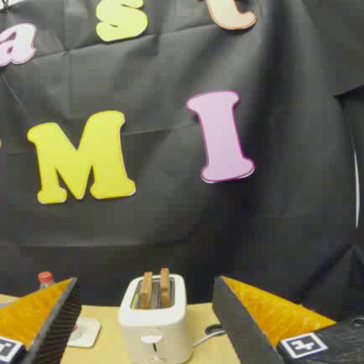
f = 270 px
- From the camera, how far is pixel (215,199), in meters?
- 0.809 meters
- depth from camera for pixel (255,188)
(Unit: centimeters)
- 80.9 centimeters
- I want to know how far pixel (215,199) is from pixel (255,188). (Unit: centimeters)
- 13.4 centimeters
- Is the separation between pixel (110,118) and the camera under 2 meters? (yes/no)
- yes
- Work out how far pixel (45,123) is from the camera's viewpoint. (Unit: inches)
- 32.0 inches
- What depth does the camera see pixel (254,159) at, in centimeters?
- 79.9 centimeters
